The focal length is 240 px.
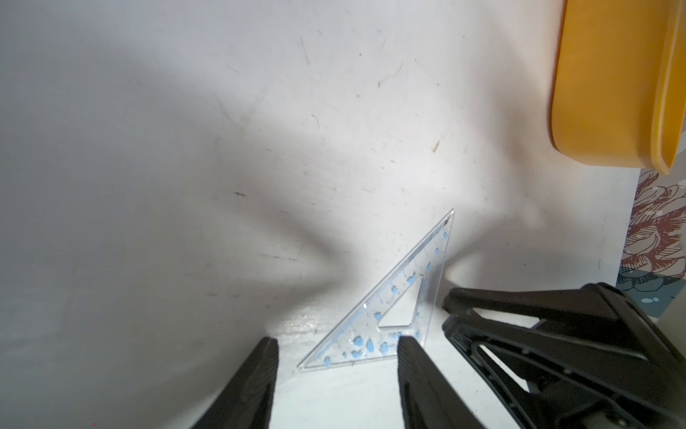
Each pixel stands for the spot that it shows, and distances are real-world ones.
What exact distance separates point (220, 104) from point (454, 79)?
12.7 cm

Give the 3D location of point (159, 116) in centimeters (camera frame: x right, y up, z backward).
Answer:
(-5.3, 2.5, -7.0)

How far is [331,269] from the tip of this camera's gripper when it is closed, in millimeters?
29

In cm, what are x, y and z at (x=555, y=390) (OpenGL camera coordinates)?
(10.3, -8.0, -11.4)

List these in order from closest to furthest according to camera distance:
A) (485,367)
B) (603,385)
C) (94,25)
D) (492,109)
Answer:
(94,25), (603,385), (485,367), (492,109)

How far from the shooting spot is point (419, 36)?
0.396 ft

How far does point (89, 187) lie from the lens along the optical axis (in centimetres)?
6.4

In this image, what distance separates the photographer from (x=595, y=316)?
0.113 metres

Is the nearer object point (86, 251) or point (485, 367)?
point (86, 251)

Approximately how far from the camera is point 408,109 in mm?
122

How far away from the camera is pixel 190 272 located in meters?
0.080

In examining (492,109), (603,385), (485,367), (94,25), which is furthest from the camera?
(492,109)

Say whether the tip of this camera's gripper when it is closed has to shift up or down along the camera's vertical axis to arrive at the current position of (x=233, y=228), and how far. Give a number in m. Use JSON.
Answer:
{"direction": "up", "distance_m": 0.044}

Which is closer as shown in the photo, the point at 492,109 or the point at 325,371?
the point at 325,371

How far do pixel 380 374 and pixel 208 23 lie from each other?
16.8 cm

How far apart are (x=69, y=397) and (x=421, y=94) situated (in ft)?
0.559

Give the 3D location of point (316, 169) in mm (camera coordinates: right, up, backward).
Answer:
(-9, 15, -99)

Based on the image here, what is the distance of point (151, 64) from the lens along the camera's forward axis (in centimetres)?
6.8

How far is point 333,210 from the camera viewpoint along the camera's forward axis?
106mm

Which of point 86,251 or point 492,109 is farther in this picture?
point 492,109

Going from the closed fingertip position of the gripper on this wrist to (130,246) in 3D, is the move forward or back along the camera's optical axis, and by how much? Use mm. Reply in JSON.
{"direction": "back", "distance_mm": 25}

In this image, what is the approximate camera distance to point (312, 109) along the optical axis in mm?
94

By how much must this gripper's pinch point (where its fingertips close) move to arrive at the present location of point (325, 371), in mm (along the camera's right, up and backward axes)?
(-7, -23, -21)

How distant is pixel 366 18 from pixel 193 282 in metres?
0.119

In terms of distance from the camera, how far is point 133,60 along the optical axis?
6.6cm

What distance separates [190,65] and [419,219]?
4.75 inches
